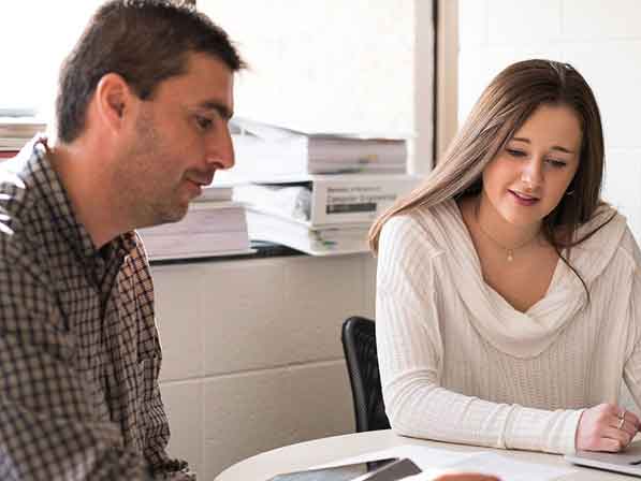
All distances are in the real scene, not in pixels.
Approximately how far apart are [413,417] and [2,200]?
3.04ft

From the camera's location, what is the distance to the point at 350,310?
302cm

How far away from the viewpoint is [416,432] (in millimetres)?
2086

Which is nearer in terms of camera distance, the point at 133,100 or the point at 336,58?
the point at 133,100

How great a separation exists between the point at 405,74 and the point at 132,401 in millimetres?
1842

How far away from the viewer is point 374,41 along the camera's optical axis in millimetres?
3281

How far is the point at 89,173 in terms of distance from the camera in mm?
1504

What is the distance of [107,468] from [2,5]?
5.17ft

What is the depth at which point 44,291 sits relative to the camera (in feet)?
4.50

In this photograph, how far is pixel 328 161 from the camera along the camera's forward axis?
2.88 meters

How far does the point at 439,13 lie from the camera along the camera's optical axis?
11.0 ft

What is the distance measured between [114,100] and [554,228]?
1.25 metres

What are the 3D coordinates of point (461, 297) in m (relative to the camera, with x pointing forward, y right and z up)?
(2.30, 0.27, -0.11)

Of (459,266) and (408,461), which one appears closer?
(408,461)

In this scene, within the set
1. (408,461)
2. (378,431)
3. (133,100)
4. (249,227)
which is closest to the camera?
(133,100)

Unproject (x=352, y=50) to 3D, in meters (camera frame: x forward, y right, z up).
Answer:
(3.25, 0.09, 0.51)

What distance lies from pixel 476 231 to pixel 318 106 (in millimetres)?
915

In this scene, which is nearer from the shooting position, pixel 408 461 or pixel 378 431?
pixel 408 461

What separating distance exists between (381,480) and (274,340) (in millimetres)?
1219

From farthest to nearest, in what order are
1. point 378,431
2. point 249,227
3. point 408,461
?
point 249,227 → point 378,431 → point 408,461

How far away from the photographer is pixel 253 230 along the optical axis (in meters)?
2.94

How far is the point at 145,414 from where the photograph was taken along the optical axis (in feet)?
6.03

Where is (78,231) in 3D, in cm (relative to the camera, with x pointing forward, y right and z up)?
(149, -30, 1)
